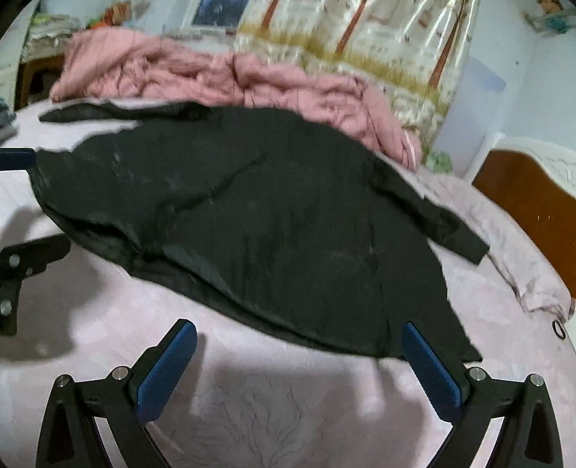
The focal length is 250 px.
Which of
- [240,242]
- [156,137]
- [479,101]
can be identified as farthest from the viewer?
[479,101]

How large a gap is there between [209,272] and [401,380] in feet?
0.495

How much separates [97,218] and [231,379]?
141mm

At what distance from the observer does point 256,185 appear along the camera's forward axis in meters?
0.280

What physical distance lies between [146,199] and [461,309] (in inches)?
14.42

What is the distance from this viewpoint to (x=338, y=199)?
13.21 inches

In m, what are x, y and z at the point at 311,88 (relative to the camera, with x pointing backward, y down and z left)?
(-0.742, -0.511, -0.074)

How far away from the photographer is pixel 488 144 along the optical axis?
0.987 meters

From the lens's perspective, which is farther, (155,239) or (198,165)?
(198,165)

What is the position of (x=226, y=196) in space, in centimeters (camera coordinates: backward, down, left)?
(-23.8, -3.8, 6.2)

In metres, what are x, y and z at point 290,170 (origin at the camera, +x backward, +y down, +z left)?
(-0.358, -0.096, -0.003)

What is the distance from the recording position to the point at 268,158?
37.3 cm

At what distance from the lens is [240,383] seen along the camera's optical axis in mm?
110

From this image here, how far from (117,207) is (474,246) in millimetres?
520

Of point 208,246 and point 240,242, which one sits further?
point 240,242

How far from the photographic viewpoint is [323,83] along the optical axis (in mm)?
755

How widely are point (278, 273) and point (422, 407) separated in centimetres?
14.6

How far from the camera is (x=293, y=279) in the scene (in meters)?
0.175

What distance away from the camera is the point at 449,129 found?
1.080 m

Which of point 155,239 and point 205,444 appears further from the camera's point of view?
point 155,239

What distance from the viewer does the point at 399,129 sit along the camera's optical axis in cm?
84.2

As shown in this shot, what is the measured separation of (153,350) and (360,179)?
0.455 m

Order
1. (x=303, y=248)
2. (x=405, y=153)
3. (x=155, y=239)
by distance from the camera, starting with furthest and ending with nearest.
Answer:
(x=405, y=153), (x=303, y=248), (x=155, y=239)
